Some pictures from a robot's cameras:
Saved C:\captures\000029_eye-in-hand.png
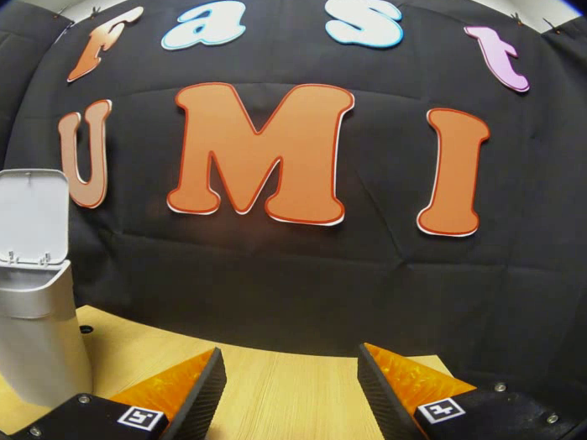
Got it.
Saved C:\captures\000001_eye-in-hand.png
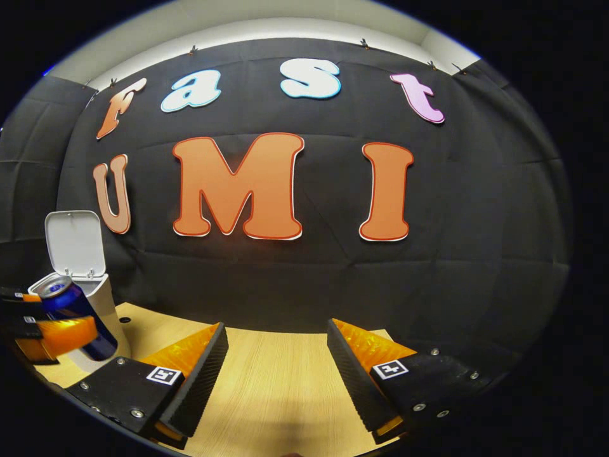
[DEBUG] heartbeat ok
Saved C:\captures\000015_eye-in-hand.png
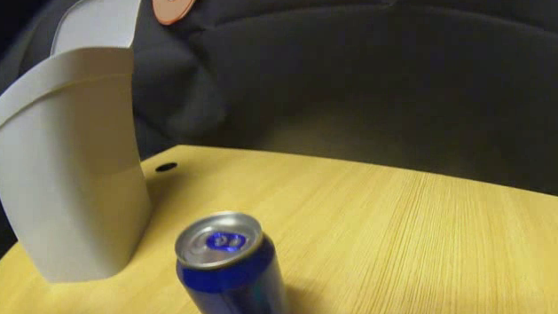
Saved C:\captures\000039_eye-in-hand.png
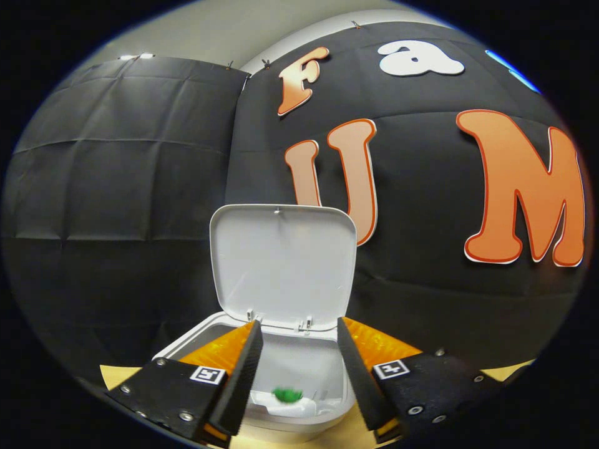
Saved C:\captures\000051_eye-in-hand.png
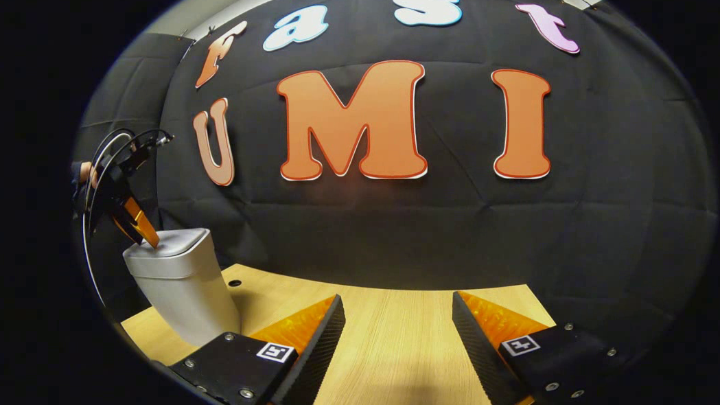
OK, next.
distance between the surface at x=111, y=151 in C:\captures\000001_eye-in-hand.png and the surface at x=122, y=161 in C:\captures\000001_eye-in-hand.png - 0.18 m
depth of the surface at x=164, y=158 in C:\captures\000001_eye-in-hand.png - 0.47 m
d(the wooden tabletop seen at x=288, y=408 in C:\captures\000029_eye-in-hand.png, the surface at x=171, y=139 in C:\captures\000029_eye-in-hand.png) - 0.66 m
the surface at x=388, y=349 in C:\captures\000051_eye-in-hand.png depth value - 0.37 m
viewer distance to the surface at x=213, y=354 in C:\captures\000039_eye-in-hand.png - 0.10 m
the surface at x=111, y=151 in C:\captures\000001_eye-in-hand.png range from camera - 0.44 m
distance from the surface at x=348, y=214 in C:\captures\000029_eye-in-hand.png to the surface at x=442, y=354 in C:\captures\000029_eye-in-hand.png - 0.52 m
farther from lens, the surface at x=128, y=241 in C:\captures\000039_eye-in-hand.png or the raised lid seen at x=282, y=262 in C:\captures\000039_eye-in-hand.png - the surface at x=128, y=241 in C:\captures\000039_eye-in-hand.png
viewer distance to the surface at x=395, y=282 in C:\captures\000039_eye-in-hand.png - 0.37 m
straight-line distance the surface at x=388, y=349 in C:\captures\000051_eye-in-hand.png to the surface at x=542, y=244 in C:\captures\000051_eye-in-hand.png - 0.49 m
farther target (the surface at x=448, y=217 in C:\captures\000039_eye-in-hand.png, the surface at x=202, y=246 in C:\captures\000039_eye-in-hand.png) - the surface at x=202, y=246 in C:\captures\000039_eye-in-hand.png
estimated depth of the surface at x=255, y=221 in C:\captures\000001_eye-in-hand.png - 0.50 m
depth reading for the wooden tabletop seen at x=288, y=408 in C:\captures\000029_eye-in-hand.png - 0.39 m
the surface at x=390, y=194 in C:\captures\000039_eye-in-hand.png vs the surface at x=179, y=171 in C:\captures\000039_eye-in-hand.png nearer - the surface at x=390, y=194 in C:\captures\000039_eye-in-hand.png
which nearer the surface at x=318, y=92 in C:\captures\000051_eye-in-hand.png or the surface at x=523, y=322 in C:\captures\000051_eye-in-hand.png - the surface at x=523, y=322 in C:\captures\000051_eye-in-hand.png
